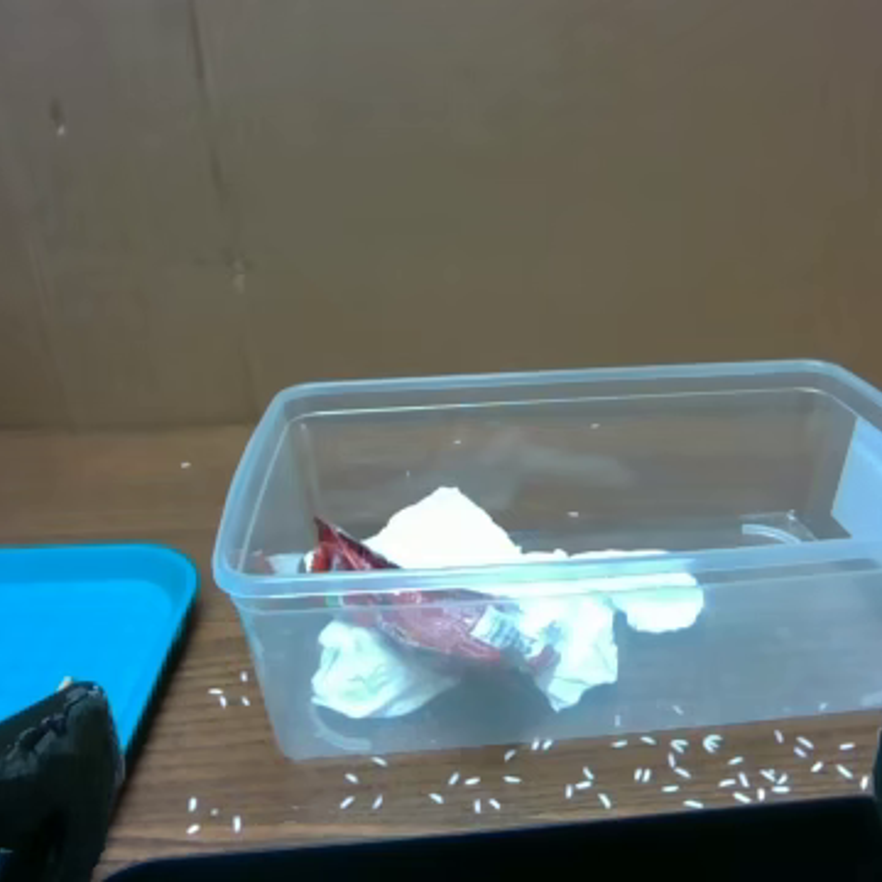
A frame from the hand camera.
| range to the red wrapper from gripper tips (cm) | 20.4 |
